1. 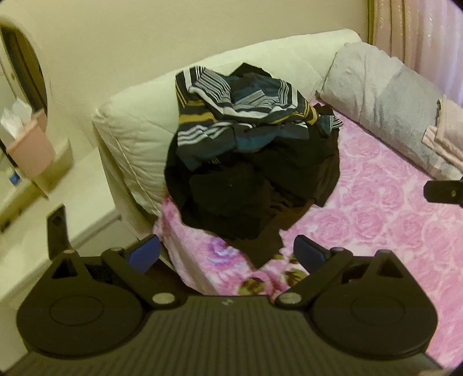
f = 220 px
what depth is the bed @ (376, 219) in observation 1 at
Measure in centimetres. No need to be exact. 45
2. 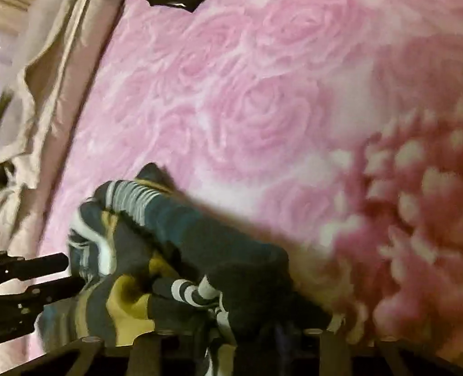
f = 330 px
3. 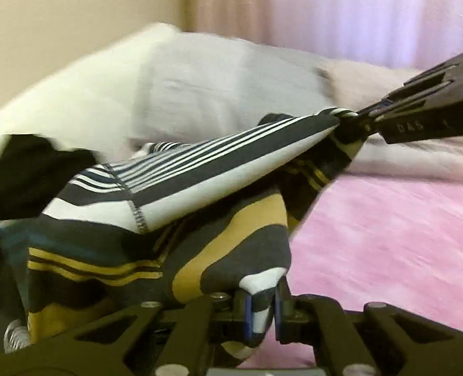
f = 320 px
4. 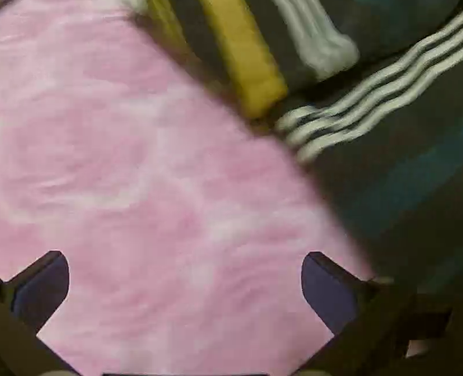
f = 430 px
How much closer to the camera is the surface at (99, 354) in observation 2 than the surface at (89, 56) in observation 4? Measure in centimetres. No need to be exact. 29
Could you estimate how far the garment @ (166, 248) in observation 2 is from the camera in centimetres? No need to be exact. 20
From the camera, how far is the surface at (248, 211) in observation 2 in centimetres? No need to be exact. 23
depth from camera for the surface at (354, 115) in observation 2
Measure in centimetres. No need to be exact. 20
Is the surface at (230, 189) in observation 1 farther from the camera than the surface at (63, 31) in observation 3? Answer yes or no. no
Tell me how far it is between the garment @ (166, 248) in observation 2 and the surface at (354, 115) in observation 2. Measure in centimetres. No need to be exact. 14
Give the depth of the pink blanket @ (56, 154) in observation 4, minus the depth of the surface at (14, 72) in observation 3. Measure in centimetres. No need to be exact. -27
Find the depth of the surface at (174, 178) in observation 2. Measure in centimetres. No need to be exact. 30
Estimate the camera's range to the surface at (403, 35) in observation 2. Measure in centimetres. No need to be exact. 18
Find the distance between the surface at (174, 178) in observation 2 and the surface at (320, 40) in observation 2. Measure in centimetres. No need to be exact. 17
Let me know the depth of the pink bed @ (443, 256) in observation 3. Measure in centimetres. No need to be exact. 48
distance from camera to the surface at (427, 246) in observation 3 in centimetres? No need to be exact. 50
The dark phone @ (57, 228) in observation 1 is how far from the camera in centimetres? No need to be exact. 49
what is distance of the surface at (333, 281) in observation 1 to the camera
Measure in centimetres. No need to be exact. 7
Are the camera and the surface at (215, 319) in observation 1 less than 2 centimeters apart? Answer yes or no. no
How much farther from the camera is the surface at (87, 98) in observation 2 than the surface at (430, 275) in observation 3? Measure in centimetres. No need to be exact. 12
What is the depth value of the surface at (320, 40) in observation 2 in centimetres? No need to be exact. 23
